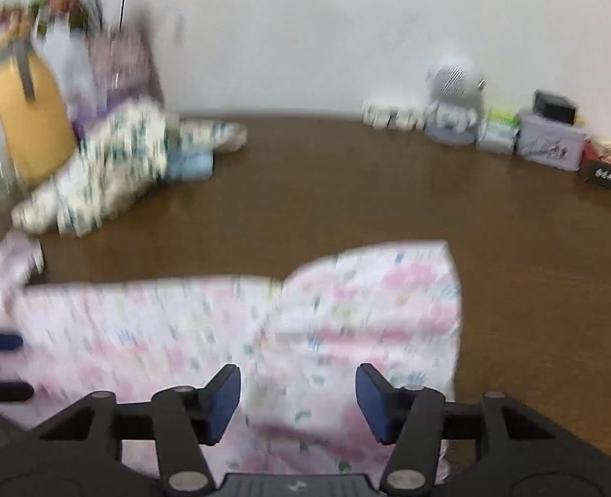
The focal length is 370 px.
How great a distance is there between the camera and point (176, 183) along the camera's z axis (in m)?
0.474

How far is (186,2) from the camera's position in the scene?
0.617 meters

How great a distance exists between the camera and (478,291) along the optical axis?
0.275 meters

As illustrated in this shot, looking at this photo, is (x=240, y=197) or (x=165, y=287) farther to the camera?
(x=240, y=197)

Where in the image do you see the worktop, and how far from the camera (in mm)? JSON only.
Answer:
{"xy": [349, 183], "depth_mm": 427}

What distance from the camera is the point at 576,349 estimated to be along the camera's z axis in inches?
8.52

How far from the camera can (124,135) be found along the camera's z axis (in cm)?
47.3

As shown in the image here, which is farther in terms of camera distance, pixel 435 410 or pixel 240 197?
pixel 240 197

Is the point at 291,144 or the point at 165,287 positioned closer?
the point at 165,287

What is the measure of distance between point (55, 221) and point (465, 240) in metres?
0.489

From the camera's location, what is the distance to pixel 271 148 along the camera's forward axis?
0.534 metres

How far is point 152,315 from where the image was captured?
0.274 meters

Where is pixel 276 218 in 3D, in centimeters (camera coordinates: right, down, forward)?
(-2.9, -3.0, 37.8)

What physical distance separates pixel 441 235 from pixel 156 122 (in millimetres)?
396

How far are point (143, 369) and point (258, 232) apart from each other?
17.4 cm

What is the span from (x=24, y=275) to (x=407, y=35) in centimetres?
63.3

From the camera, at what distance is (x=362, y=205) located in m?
0.385

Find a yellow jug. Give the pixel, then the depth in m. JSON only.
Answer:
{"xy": [33, 124], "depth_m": 0.530}

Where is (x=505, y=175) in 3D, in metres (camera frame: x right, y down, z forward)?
(0.258, -0.100, 0.429)
